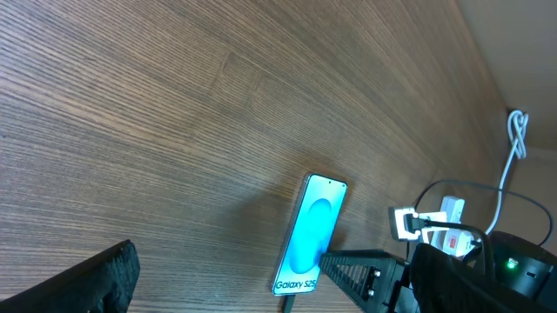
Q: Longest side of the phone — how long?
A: 143 mm
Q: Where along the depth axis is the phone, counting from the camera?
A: 330 mm
